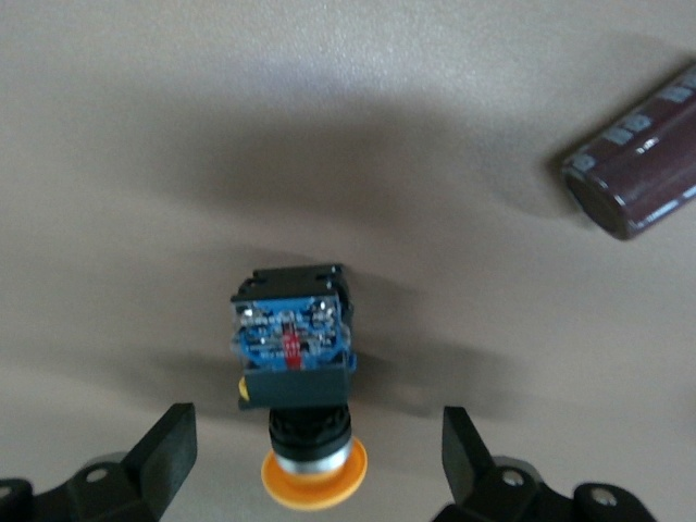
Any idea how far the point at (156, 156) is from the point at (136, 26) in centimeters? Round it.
4 cm
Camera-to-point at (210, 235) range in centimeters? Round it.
The depth is 14 cm.
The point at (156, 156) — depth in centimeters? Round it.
Roughly 14 cm from the viewpoint.
